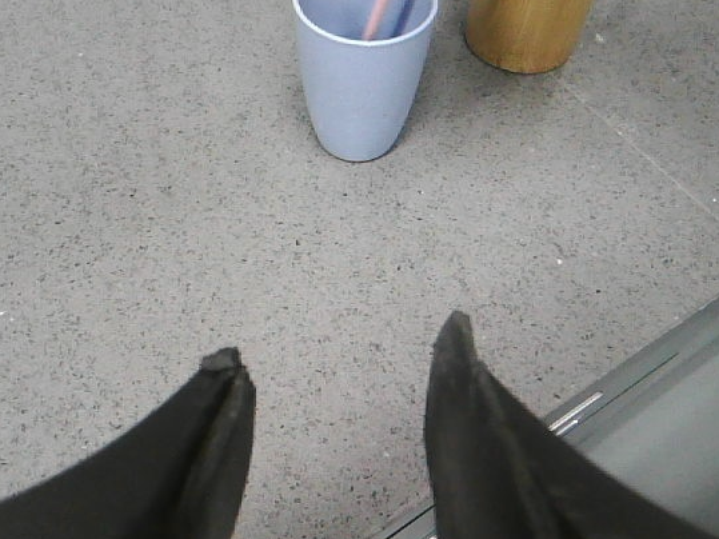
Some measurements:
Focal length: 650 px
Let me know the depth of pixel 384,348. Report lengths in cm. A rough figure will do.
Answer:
36
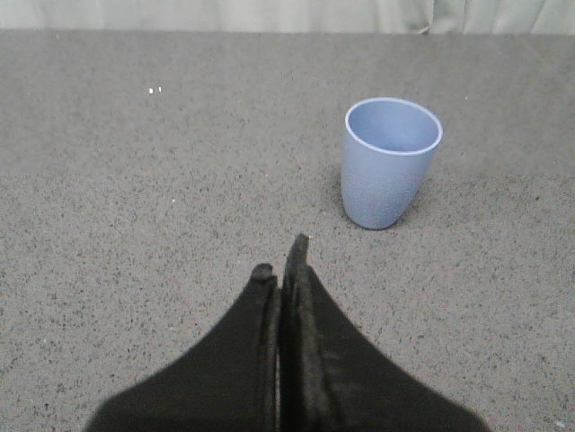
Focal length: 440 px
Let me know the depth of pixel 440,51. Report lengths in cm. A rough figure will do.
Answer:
68
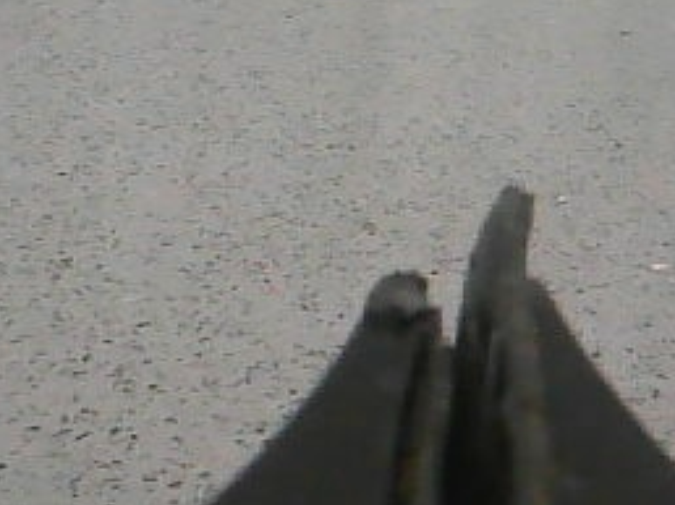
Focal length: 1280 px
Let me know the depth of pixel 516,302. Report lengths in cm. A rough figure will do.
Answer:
11
